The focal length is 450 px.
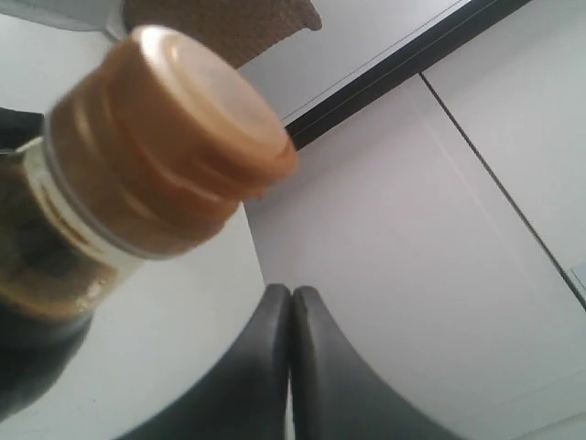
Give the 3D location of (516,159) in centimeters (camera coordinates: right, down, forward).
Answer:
(48.9, -9.0, 98.7)

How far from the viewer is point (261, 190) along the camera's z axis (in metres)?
0.086

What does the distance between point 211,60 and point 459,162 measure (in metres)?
1.046

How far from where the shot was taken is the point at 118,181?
0.078 m

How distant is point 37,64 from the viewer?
44.0 cm

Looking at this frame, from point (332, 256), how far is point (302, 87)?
0.467m

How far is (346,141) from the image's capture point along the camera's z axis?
124.0 centimetres

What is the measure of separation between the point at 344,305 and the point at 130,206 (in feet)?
3.339

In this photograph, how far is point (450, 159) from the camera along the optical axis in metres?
1.069

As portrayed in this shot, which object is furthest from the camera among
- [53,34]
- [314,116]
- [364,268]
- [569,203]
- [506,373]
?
[314,116]

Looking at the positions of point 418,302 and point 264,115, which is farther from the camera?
point 418,302

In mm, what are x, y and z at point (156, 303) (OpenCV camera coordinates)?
(-125, 95, 418)

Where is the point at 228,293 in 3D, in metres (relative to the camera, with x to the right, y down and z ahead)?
(-0.075, 0.111, 0.539)

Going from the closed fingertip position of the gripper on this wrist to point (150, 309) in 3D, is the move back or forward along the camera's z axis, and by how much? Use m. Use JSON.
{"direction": "forward", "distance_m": 0.286}

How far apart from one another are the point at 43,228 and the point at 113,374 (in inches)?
11.36

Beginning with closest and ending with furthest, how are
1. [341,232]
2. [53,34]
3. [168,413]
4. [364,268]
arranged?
[168,413] → [53,34] → [364,268] → [341,232]

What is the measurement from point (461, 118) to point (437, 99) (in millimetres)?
89

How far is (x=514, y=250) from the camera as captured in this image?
925 mm

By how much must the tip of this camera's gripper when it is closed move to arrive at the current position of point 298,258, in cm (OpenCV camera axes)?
(1.7, 11.7, 105.2)

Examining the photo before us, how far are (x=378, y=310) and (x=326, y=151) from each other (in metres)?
0.467

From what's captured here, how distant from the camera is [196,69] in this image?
0.085 metres

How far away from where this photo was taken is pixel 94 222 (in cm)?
8.2

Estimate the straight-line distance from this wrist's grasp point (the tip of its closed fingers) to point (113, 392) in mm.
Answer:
266

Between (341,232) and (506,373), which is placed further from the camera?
(341,232)

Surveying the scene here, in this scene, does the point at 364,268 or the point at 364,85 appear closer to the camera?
the point at 364,268

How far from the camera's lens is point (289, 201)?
1260 mm

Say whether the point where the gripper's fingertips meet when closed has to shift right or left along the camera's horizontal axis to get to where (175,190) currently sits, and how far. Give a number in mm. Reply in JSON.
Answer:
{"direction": "left", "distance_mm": 20}
